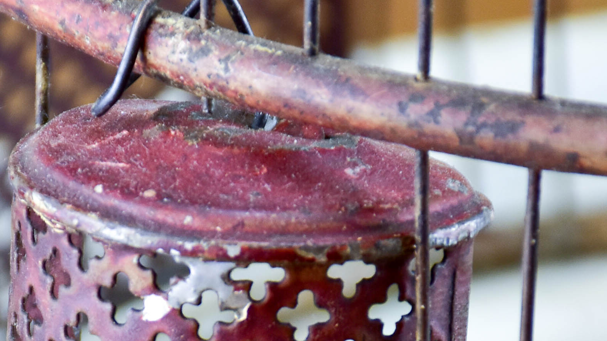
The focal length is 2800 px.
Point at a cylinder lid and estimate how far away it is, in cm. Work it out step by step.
Position in the image: (233, 184)
Edges: (12, 161), (487, 212)
Apparent size = sqrt((487 - 12)**2 + (212 - 161)**2) = 478 px
True size ~ 5.8 cm
Distance = focal length * true size / apparent size = 2800 * 5.8 / 478 = 34.0 cm
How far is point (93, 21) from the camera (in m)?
0.352
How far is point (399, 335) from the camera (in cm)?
34.4
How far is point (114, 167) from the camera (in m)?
0.343
